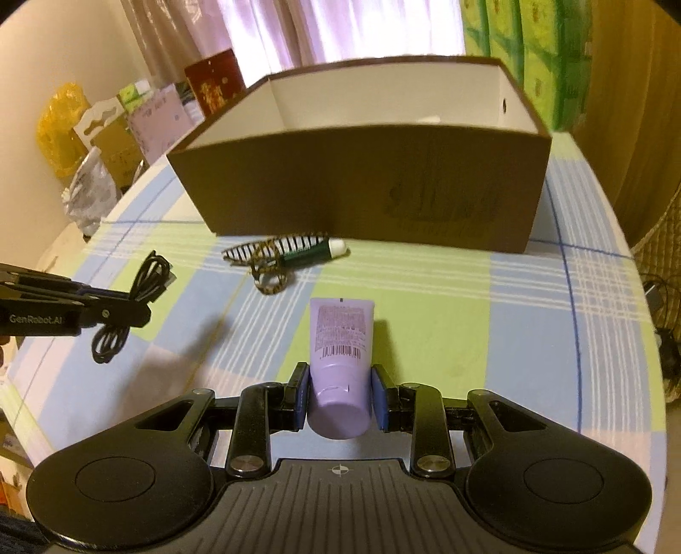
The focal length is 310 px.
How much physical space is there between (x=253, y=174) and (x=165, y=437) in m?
0.247

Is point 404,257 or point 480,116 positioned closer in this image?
point 404,257

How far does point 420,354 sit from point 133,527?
0.208 meters

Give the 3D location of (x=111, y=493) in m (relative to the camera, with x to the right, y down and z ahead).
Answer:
(-0.042, 0.036, 0.038)

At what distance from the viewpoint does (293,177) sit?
9.98 inches

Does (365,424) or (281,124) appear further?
(281,124)

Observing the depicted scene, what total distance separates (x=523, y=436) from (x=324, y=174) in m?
0.231

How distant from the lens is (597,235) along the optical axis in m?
0.244

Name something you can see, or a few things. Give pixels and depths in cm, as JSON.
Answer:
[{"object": "purple tube", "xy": [340, 341], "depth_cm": 14.0}]

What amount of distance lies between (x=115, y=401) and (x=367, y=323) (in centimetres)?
26.3

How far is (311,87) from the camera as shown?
39.7 cm

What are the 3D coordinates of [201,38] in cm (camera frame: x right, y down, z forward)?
(-73.8, -135.9, 116.0)

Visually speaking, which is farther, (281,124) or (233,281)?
(281,124)

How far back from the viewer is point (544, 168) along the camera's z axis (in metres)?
0.177

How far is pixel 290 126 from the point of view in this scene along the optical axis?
46.5 cm

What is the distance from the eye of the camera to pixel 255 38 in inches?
44.48

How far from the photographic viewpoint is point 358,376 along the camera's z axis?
0.126m

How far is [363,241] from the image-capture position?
29.8cm
